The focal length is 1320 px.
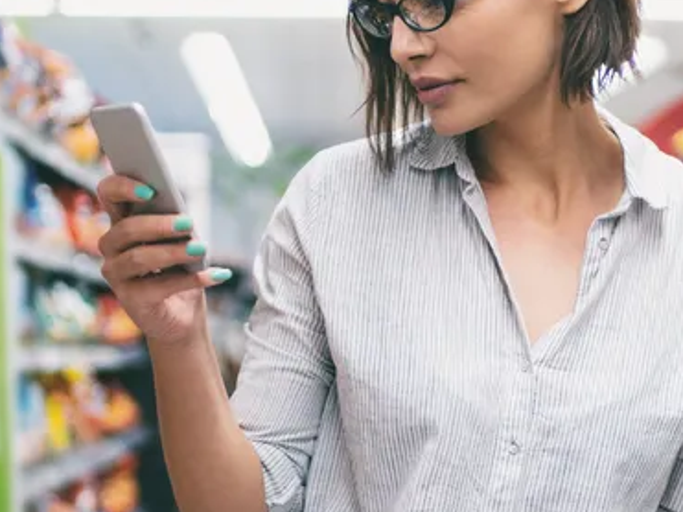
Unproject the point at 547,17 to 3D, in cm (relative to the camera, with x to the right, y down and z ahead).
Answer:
(15, -18, 99)

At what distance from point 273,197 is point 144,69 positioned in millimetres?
4474

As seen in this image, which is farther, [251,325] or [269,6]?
[269,6]

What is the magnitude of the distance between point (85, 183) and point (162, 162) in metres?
3.36

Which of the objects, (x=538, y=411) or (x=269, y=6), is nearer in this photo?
(x=538, y=411)

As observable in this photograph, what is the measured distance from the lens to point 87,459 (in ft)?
12.7

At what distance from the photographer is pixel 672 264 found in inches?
40.2

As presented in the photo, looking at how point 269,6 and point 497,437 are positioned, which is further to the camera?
point 269,6

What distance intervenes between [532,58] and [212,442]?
1.22 feet

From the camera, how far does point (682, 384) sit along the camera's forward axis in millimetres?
990

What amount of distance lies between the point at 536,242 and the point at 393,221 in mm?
116

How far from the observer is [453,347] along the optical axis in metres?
1.00

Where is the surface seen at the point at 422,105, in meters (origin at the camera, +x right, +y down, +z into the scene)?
(0.06, -0.12, 1.04)

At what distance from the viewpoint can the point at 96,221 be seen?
4574 millimetres

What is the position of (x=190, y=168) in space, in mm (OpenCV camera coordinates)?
(-893, -512, 8066)

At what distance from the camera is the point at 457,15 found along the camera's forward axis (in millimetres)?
953

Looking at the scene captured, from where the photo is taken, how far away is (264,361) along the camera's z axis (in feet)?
3.52

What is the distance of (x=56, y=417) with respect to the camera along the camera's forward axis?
3.81 meters

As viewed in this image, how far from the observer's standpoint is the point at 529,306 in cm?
102

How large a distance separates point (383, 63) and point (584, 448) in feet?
1.15

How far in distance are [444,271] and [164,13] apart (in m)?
7.83
